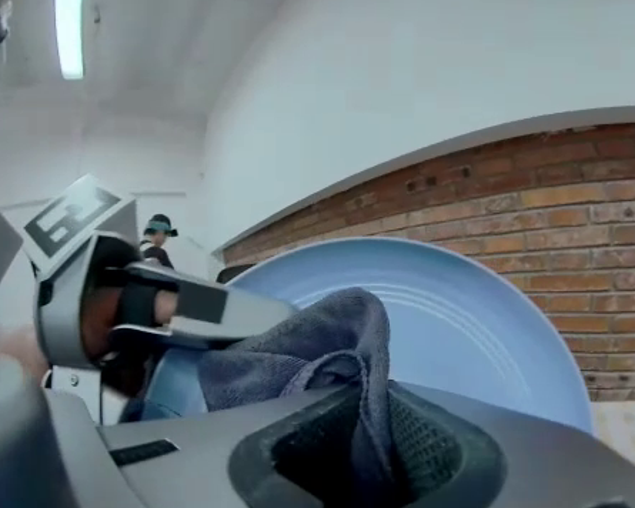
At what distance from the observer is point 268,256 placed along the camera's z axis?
1607mm

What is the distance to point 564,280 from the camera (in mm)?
336

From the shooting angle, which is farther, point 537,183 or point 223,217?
point 223,217

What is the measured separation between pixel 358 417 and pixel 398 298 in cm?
8.3

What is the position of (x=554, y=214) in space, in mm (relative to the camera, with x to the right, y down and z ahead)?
(613, -122, 357)

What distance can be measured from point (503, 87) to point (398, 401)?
701 mm

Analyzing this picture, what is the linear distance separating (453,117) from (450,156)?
0.16 meters

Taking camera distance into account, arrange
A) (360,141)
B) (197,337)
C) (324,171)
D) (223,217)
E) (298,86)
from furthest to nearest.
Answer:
1. (223,217)
2. (298,86)
3. (324,171)
4. (360,141)
5. (197,337)

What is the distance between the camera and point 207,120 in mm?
2729

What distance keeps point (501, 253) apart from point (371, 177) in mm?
525

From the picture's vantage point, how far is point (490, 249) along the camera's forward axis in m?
0.51

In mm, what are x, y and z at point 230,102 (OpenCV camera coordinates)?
(-924, -1497, 1947)

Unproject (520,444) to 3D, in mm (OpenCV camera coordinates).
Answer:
(54, 55, 30)

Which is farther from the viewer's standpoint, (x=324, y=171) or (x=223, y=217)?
(x=223, y=217)

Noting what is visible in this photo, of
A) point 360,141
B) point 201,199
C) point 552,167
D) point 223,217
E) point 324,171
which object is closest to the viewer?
point 552,167

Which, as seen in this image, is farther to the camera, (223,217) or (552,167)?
(223,217)

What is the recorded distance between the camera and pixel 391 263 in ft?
0.48

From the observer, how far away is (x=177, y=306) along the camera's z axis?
105 millimetres

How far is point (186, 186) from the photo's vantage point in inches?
100.72

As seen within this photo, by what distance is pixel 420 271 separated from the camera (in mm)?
138

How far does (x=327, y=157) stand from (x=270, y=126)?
64.4 centimetres

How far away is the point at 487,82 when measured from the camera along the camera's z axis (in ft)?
1.22

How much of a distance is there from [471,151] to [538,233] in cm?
32.5
